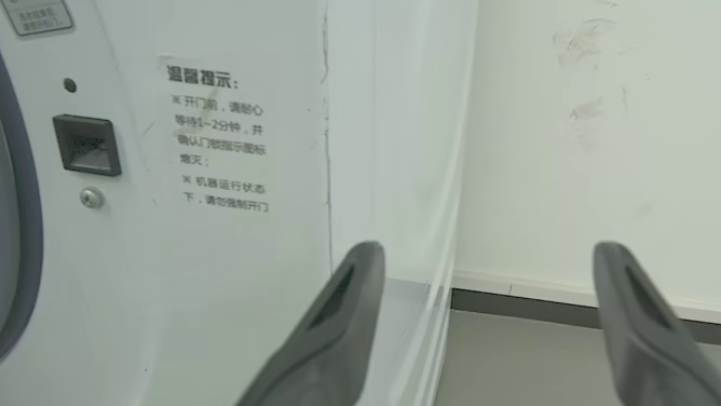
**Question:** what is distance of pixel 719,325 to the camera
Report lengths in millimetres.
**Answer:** Somewhere near 772 mm.

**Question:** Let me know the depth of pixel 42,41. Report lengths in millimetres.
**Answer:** The camera is 215 mm from pixel 42,41.

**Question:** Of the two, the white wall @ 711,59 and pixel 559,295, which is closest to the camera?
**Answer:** Going with the white wall @ 711,59.

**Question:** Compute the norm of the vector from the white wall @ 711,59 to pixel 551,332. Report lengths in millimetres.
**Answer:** Estimated: 492 mm.

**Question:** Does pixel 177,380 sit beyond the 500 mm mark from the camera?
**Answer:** No.

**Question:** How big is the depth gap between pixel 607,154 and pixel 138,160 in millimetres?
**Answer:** Around 522 mm, I think.

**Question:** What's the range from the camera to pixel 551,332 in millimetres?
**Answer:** Looks like 858 mm.

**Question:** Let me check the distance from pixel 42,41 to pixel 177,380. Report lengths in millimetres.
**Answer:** Close to 140 mm.

